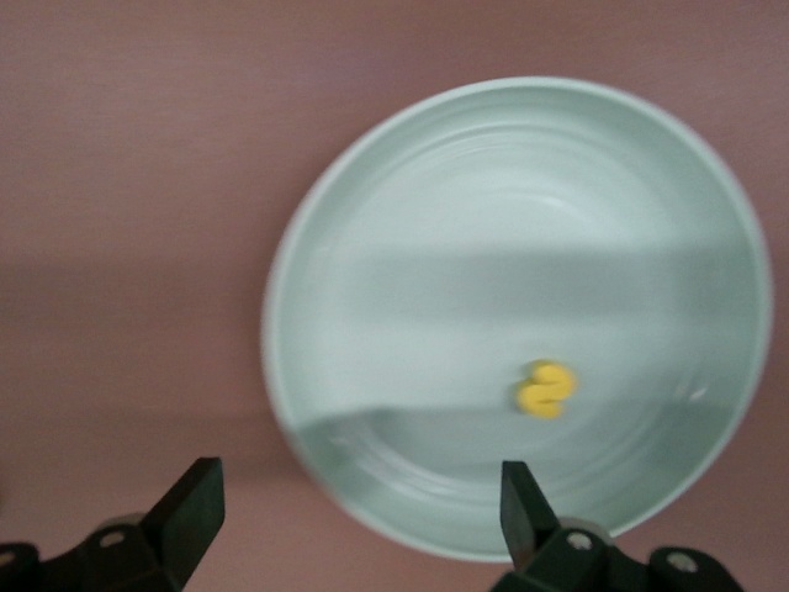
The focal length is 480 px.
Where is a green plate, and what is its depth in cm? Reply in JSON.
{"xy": [493, 247], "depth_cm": 20.0}
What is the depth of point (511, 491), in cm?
13.4
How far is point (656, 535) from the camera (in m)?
0.23
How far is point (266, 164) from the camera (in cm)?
19.6
